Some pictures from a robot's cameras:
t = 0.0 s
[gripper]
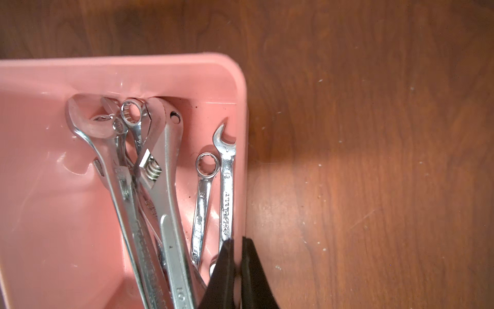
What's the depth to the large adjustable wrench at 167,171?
Roughly 125 mm.

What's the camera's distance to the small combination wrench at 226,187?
Roughly 153 mm.

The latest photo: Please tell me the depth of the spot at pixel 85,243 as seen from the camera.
Roughly 151 mm.

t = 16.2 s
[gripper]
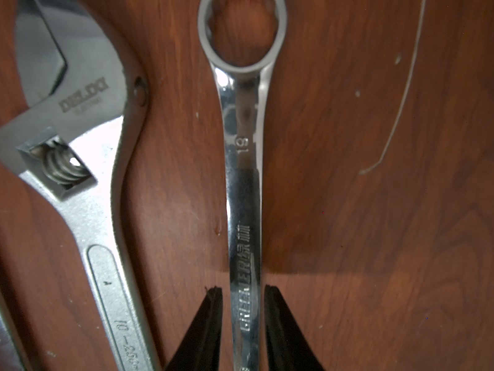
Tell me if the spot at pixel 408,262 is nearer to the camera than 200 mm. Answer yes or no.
Yes.

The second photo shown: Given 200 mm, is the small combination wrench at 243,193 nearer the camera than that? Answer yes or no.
Yes.

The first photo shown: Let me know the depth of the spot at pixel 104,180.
Roughly 151 mm.

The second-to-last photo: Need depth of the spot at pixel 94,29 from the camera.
Roughly 159 mm.

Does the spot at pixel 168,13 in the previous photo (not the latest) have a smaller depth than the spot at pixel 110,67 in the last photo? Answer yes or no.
No.

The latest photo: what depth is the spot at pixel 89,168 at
Roughly 79 mm.

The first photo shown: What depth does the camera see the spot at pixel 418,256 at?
Roughly 145 mm.

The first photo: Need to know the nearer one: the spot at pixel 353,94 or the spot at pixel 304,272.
The spot at pixel 353,94.

